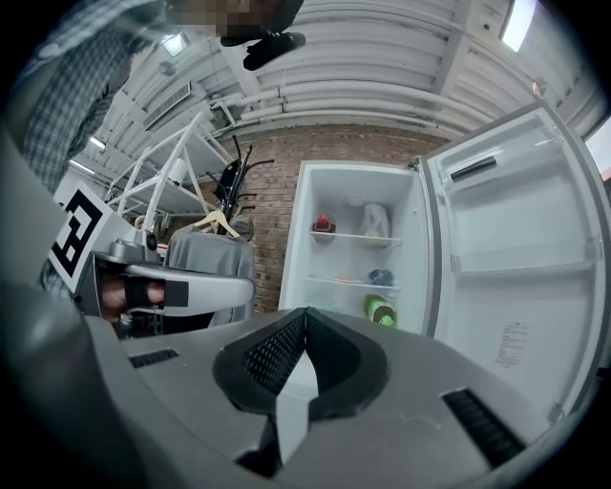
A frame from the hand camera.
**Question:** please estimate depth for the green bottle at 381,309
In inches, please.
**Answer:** Roughly 19.1 inches.

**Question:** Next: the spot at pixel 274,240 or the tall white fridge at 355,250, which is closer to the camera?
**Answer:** The tall white fridge at 355,250, by the look of it.

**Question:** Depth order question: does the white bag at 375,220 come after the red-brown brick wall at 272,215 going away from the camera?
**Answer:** no

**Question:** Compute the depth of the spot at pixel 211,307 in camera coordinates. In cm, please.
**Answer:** It's about 9.3 centimetres away.

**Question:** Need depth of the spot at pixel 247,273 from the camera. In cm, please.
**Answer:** The spot at pixel 247,273 sits about 59.5 centimetres away.

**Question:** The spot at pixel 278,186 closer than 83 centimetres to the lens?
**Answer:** no

